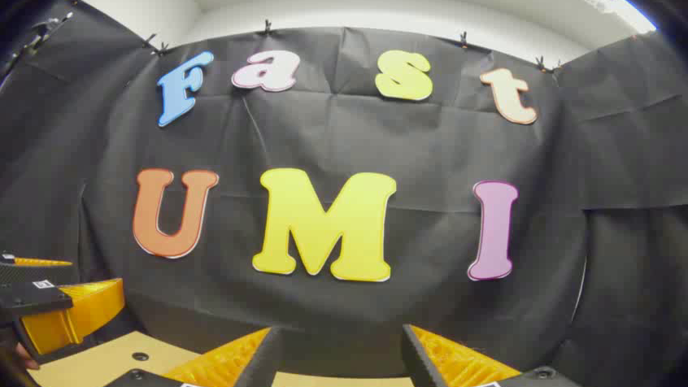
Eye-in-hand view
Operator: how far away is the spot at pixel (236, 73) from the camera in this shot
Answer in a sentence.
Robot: Measured from the camera, the spot at pixel (236, 73) is 80.1 centimetres away.
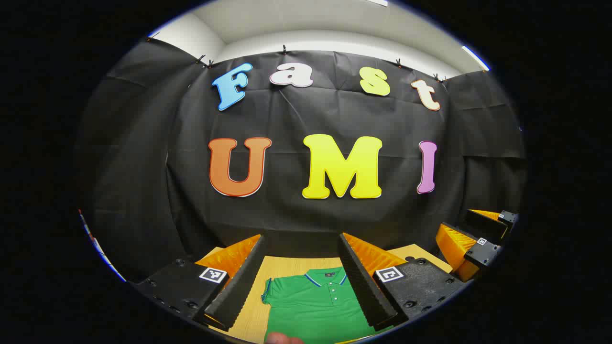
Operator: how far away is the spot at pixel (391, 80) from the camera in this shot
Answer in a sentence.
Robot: Measured from the camera, the spot at pixel (391, 80) is 62.3 centimetres away.
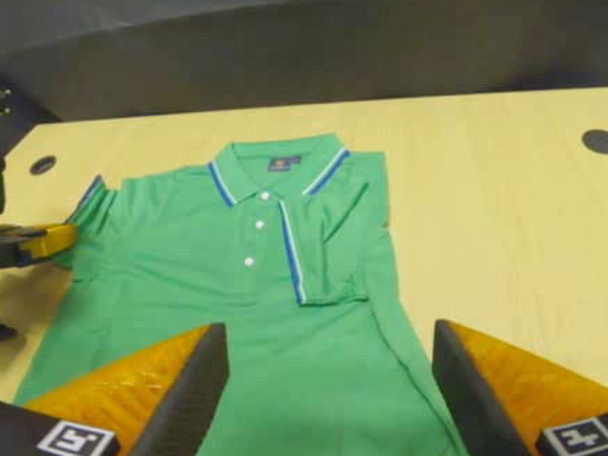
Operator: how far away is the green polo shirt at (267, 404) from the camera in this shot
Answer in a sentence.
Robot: Measured from the camera, the green polo shirt at (267, 404) is 32.4 centimetres away.
